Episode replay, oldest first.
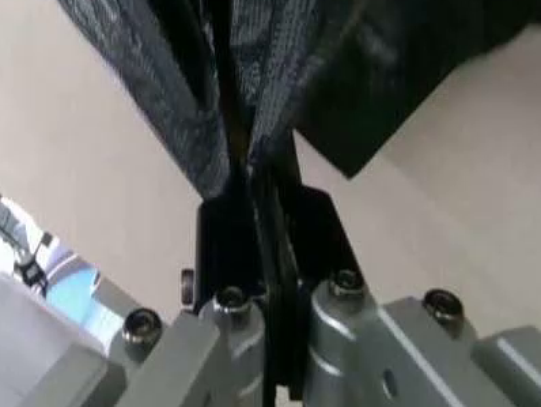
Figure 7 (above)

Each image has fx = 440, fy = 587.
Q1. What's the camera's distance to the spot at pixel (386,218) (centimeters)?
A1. 40.9 cm

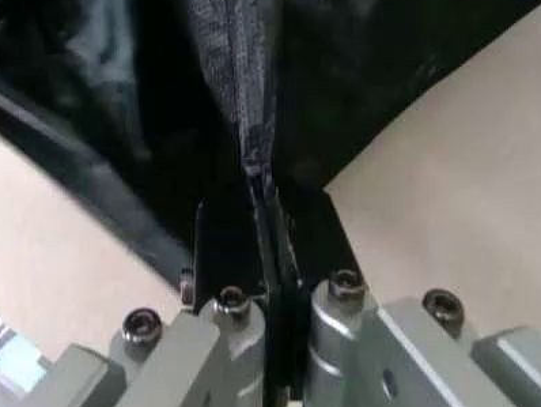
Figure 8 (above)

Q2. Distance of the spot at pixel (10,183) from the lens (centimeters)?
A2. 44.8 cm

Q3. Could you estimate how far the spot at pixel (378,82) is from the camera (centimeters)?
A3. 27.7 cm

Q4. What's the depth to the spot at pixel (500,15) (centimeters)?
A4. 26.5 cm

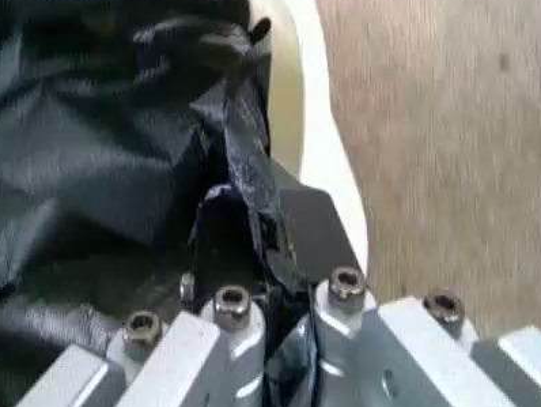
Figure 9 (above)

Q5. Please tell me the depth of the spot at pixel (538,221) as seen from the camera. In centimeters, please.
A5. 38.4 cm

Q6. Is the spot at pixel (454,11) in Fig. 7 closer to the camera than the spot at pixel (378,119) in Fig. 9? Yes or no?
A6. yes

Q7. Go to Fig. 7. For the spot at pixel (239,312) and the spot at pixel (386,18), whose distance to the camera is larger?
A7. the spot at pixel (386,18)

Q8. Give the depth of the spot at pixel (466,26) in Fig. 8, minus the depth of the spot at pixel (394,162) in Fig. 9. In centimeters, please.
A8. -16.2 cm

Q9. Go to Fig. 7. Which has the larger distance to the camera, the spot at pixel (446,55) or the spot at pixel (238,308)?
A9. the spot at pixel (446,55)

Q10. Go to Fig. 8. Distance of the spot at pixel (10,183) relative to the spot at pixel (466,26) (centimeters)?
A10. 44.0 cm

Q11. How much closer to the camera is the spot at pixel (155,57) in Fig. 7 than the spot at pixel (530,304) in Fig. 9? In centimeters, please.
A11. 26.4 cm

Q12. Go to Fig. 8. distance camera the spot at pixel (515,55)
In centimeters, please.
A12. 29.5 cm

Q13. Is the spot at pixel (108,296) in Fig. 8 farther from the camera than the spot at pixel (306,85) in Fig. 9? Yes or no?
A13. yes

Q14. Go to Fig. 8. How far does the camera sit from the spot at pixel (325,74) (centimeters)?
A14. 27.1 cm

